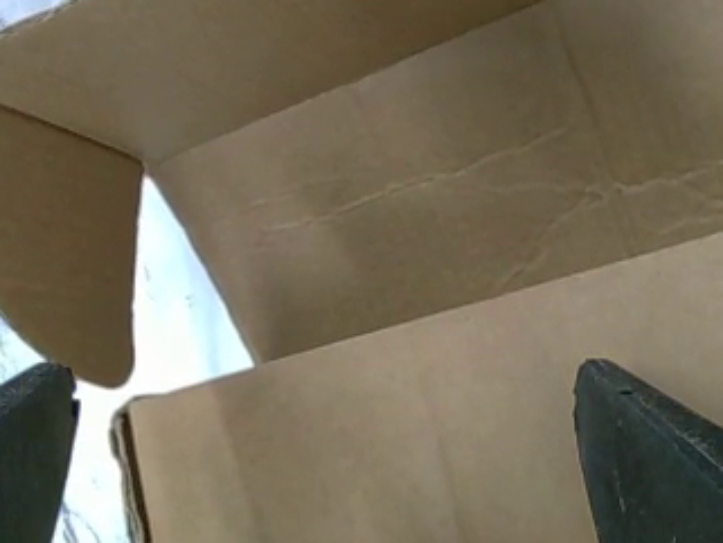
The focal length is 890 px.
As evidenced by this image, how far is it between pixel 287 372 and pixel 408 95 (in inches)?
3.06

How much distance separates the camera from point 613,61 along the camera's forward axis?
0.196 meters

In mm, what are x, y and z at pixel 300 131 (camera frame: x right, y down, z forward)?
(-15, -35, 221)

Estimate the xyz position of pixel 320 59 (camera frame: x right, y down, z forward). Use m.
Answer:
(-0.009, -0.047, 0.197)

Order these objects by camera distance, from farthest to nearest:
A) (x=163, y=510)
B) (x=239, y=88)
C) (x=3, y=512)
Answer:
1. (x=239, y=88)
2. (x=163, y=510)
3. (x=3, y=512)

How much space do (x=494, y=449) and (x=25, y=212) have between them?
10.9cm

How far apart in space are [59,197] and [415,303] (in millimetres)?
89

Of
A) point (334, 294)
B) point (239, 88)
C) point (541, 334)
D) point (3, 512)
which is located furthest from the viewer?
point (334, 294)

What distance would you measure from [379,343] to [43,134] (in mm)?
91

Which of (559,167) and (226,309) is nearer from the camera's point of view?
(559,167)

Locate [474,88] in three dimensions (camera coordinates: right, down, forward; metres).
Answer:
(0.026, -0.042, 0.206)

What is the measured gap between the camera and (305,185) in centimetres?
22.6

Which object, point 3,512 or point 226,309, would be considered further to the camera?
point 226,309

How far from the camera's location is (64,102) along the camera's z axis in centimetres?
18.7

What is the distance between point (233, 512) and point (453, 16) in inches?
4.49

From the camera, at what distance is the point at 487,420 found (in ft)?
0.515

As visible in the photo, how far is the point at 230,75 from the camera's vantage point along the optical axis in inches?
7.65

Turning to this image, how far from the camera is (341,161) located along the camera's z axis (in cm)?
22.1

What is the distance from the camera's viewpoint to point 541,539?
15.1 centimetres

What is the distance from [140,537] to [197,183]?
9.5cm

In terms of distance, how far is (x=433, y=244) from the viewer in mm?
219

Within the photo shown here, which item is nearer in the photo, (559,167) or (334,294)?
(559,167)

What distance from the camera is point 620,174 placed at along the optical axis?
0.663 ft
